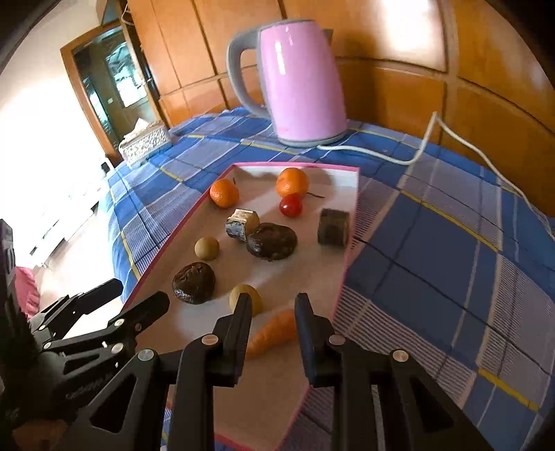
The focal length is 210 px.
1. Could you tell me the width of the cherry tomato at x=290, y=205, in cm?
That'd be about 2.4 cm.
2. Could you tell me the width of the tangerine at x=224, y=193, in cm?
That'd be about 3.3 cm.
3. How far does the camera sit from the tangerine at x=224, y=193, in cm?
About 25.2 cm from the camera.
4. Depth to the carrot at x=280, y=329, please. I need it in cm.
That's 14.3 cm.
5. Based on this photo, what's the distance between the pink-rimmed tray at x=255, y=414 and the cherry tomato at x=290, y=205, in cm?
19.9 cm or so.
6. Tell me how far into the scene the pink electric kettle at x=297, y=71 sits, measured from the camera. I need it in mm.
249 mm, roughly.
